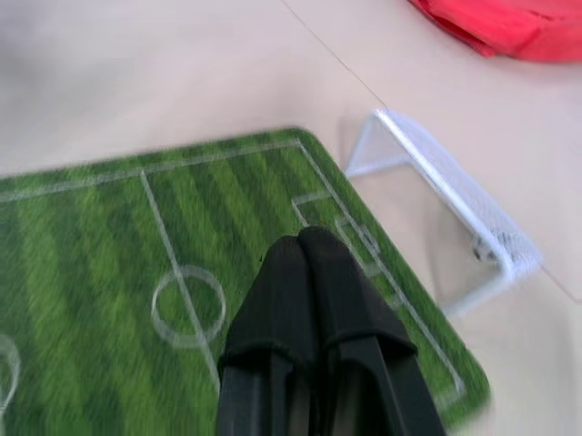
Need depth of pixel 423,358 from the camera. (in cm) Format: JSON
=> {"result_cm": 15.5}
Compute the depth of pixel 435,301 in camera coordinates. (in cm) Format: JSON
=> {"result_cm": 17.8}
depth from camera for pixel 483,374
(in cm) Format: JSON
=> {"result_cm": 15.6}
What's the range from the camera to pixel 413,289? (in cm) Format: JSON
=> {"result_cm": 17.7}
If I'm looking through this camera, how far away is pixel 219,317? (in cm) Format: JSON
=> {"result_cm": 14.7}
How far away does pixel 131,223 sit from the point where this was shot? (in cm) Format: JSON
=> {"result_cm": 16.5}
Give the depth of pixel 454,406 relative to the camera. (in cm) Format: JSON
=> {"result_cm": 14.5}
